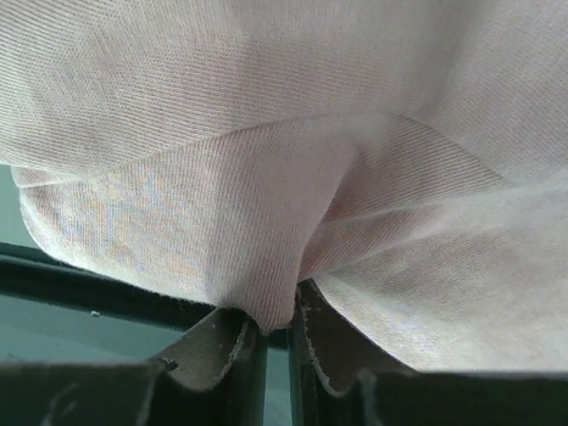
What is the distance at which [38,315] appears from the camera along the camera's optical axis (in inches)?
8.75

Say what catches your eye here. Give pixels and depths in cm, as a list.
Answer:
- pink t-shirt [302, 153]: 10.6 cm

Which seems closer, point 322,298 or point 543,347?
point 322,298

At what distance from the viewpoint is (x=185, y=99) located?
9.9cm

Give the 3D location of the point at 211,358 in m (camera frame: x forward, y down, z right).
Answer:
(0.077, 0.023, -0.012)

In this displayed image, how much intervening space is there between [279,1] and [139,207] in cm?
5.8

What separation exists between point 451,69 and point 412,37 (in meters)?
0.012

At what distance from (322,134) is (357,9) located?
0.027 meters

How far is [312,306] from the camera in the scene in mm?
105

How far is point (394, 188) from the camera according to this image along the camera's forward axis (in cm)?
11.5

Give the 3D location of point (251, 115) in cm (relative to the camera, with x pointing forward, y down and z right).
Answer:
(10.0, -2.1, -0.7)

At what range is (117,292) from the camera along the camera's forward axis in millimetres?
211

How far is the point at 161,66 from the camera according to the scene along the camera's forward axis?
96mm

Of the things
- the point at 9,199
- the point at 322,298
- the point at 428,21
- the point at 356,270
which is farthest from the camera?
the point at 9,199

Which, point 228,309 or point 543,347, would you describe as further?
point 543,347

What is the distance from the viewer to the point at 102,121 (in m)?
0.105

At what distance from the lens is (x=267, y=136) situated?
0.103 meters

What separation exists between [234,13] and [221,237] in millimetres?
49
